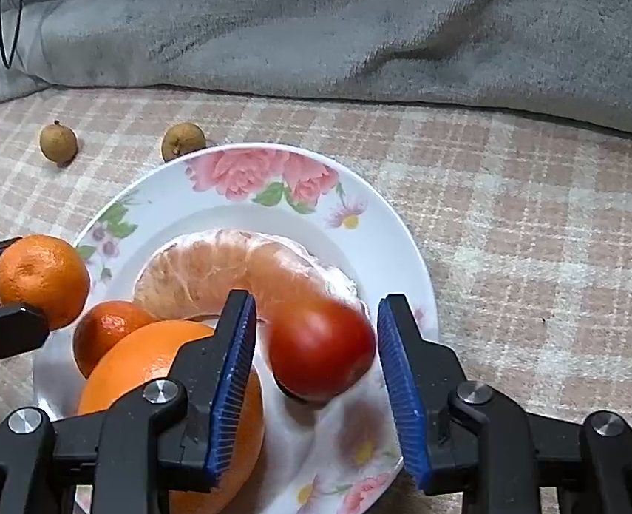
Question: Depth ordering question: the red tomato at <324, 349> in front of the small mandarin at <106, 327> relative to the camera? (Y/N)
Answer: Y

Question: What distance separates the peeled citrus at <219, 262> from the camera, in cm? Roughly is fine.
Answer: Around 18 centimeters.

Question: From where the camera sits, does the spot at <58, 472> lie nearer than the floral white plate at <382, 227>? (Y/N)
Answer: Y

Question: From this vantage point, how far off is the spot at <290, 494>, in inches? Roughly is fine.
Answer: Approximately 6 inches.

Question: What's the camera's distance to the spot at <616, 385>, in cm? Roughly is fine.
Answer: Close to 14 centimeters.

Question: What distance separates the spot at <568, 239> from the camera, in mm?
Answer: That's 175 millimeters.

